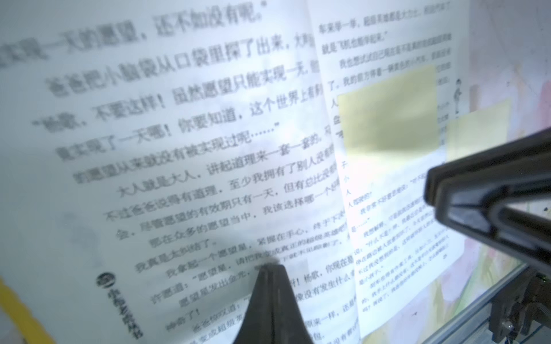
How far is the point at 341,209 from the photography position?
0.343 ft

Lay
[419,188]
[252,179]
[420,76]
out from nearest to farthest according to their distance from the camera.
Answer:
[252,179]
[420,76]
[419,188]

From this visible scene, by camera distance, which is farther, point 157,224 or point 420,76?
point 420,76

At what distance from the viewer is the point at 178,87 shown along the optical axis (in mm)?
65

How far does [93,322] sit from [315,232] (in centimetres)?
10.2

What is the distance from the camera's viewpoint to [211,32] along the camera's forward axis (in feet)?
0.213

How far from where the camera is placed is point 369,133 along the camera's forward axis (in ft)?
0.331

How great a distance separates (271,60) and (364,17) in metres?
0.051

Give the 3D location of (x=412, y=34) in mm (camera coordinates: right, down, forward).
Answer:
(72, -64, 99)

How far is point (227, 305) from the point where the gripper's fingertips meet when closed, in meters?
0.026

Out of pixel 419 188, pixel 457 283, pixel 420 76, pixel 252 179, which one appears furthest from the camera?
pixel 457 283

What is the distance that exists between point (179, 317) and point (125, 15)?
0.112 metres

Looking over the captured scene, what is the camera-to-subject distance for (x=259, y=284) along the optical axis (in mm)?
80

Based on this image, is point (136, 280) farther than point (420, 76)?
No

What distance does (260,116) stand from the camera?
7.5 cm

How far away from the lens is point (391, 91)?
10.0 centimetres

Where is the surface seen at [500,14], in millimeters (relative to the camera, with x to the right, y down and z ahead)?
(174, -110, 147)

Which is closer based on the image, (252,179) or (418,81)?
(252,179)

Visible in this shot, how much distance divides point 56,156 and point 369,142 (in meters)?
0.127

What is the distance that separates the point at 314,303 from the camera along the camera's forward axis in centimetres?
11.1

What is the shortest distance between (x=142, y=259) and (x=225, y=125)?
6.2 cm

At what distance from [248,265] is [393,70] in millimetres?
117

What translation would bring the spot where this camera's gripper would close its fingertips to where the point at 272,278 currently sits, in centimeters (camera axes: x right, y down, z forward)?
(0.0, -0.6, -1.1)

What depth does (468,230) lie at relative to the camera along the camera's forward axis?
73mm

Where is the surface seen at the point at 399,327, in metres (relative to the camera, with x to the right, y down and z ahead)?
(0.116, 0.138, 0.177)

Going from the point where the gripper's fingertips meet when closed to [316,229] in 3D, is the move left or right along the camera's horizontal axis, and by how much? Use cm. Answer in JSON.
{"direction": "right", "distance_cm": 2.3}

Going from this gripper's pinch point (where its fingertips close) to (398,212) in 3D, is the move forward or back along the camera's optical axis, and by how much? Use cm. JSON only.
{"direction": "forward", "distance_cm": 2.9}
